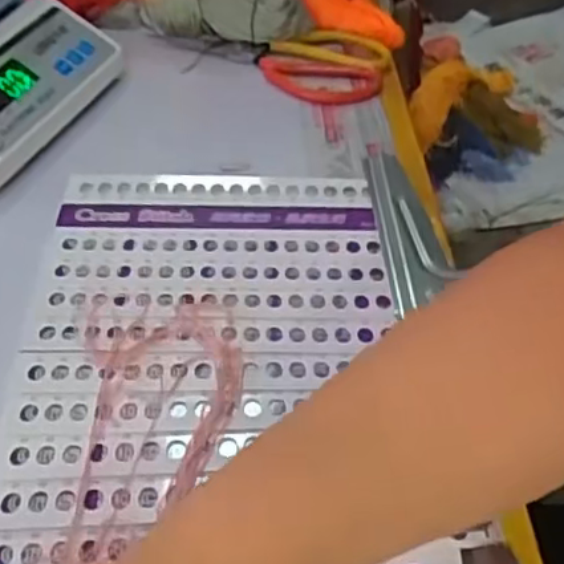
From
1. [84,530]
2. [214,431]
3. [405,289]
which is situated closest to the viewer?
[84,530]

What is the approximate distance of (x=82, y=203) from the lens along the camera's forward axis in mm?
556

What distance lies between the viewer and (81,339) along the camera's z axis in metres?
0.463

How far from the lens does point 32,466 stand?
405 mm

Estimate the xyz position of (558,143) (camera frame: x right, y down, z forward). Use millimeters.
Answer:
(549, -275, 1582)

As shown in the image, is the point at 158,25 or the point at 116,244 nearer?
the point at 116,244

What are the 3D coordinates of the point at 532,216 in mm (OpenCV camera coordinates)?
(449, -117, 1427)

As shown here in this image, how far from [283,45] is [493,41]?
1.268 m

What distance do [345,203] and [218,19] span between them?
0.240 meters

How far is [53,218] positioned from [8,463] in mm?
192

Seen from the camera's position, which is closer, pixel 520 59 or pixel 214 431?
pixel 214 431

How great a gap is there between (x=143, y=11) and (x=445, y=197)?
0.829m

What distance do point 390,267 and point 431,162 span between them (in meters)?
1.023

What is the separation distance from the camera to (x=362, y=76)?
0.663m

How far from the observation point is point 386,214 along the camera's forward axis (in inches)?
21.10

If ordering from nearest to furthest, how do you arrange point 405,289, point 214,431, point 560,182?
point 214,431, point 405,289, point 560,182

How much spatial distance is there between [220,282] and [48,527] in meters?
0.182

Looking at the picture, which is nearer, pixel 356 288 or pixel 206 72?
pixel 356 288

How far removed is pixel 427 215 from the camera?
0.538 m

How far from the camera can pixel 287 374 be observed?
452 mm

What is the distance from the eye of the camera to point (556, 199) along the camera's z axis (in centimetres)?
144.7

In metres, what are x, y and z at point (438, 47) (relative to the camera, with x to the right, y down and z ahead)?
(0.343, -0.515, 1.734)

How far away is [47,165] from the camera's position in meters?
0.568
